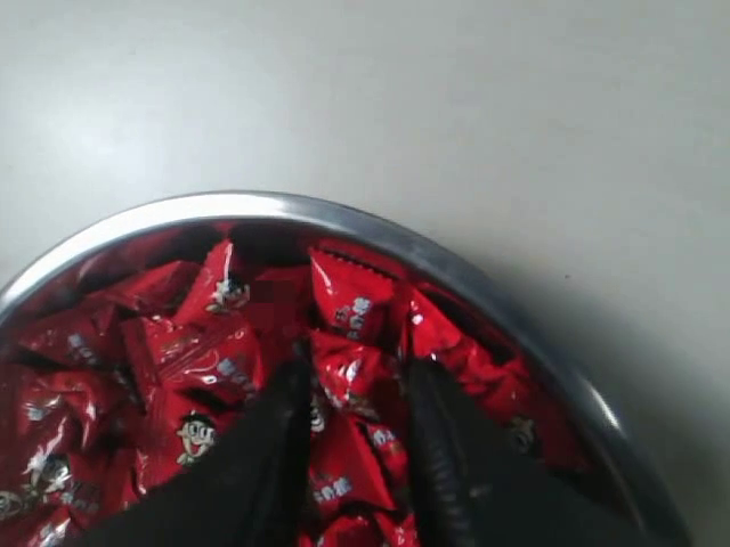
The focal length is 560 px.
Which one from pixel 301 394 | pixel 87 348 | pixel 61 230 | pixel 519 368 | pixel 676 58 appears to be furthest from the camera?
pixel 61 230

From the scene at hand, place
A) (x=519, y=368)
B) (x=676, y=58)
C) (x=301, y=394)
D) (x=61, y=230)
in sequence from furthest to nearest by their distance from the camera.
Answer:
(x=61, y=230)
(x=676, y=58)
(x=519, y=368)
(x=301, y=394)

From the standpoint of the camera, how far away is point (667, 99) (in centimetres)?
15.3

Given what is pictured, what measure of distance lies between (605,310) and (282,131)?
0.374ft

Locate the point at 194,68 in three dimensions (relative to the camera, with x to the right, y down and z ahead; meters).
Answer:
(-0.060, -0.064, 0.201)

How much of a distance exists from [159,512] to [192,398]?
0.104 meters

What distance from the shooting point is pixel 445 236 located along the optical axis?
0.169m

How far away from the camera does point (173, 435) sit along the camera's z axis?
0.164 m

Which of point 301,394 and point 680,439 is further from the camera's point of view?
point 680,439

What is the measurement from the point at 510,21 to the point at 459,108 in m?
0.029

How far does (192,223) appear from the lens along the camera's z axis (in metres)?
0.157

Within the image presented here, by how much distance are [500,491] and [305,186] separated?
13.0 cm

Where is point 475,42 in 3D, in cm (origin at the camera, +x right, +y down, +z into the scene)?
(3.4, -6.3, 17.1)

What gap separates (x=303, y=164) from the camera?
185 millimetres

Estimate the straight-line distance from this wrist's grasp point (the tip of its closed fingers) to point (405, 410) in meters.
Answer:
0.031

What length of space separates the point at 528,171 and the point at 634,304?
46mm

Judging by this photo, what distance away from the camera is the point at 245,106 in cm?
19.4

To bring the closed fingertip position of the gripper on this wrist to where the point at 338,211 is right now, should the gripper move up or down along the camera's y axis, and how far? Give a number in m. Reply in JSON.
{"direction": "up", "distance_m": 0.042}

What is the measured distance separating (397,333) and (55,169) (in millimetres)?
152

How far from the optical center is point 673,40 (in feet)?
0.505

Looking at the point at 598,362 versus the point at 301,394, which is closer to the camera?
the point at 301,394

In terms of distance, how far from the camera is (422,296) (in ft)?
0.485

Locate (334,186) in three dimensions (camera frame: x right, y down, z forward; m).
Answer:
(-0.009, -0.021, 0.181)

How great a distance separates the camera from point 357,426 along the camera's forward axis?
15.5 cm

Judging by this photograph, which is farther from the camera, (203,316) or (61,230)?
(61,230)

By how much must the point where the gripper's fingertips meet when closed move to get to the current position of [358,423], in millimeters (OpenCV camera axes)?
(-1, 16, 35)

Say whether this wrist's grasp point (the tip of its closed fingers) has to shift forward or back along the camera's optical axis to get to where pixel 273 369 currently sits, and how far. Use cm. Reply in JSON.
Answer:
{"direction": "forward", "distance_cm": 3.2}
